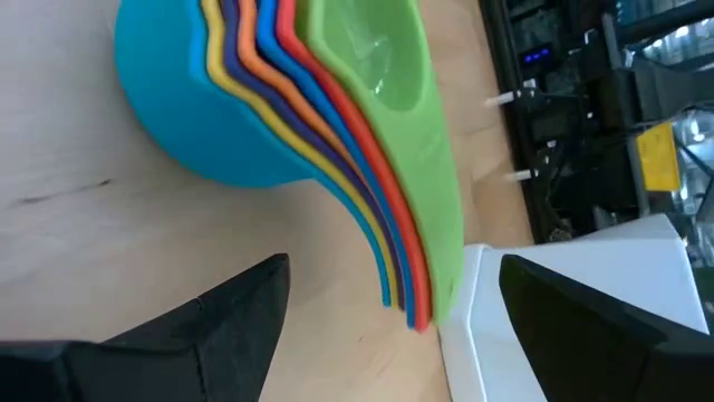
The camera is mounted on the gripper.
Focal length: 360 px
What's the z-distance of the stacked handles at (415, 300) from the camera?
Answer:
4.8 in
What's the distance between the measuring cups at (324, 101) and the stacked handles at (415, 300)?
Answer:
2.9 in
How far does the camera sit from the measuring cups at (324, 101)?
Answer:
3.4 in
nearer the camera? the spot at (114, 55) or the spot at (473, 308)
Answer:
The spot at (114, 55)
